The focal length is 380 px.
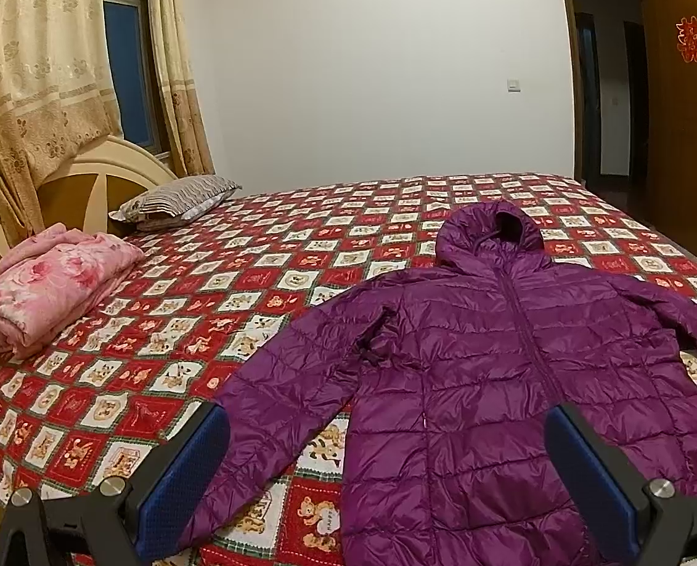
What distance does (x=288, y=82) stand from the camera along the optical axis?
226.6 cm

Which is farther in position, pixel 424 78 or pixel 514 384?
pixel 424 78

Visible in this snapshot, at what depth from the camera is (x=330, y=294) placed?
2.372 feet

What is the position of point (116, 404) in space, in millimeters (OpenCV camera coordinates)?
(-349, 175, 466)

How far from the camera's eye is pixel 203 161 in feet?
6.747

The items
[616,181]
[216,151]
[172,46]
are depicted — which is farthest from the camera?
[616,181]

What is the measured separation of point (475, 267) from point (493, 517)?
1.545 ft

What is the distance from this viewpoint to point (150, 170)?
1.688 meters

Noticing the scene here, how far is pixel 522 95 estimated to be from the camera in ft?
6.872

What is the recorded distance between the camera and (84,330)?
2.350ft

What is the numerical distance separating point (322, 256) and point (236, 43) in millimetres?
2156

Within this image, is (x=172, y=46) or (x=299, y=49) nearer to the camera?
(x=172, y=46)

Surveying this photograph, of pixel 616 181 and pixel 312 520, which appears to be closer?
pixel 312 520

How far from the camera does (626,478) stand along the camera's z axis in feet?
0.193

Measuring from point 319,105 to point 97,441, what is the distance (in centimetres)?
236.4

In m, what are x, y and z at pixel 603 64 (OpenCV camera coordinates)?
(2.778, -2.516, 3.018)

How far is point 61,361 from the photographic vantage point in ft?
2.012

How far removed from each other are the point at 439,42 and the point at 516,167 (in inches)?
38.92

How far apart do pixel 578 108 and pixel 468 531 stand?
2.710 meters

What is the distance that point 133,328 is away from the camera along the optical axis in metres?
0.699

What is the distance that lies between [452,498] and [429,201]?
42.01 inches

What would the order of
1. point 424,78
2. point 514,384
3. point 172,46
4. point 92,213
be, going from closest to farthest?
1. point 514,384
2. point 92,213
3. point 172,46
4. point 424,78

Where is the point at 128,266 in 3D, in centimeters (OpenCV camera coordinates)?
(-68.6, -5.6, 103.7)
